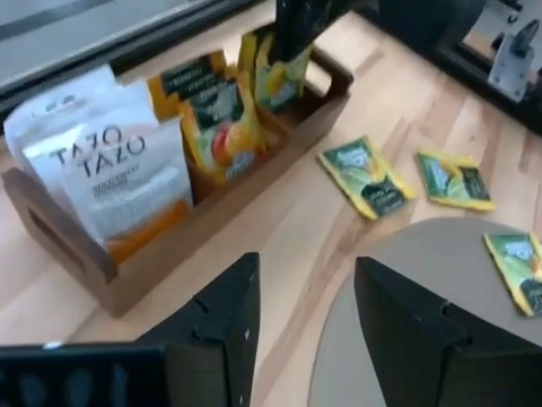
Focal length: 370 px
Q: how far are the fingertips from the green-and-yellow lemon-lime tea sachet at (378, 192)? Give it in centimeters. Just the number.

22.7

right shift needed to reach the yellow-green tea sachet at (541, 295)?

yes

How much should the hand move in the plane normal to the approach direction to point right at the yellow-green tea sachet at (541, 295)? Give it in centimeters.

21.7 to the right / 12.5 down

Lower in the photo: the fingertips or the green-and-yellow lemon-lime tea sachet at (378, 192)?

the fingertips

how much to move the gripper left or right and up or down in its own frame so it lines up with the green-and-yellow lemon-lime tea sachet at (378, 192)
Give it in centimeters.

7.6 to the right / 4.3 down

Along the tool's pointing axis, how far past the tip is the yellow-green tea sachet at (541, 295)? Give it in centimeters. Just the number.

17.5

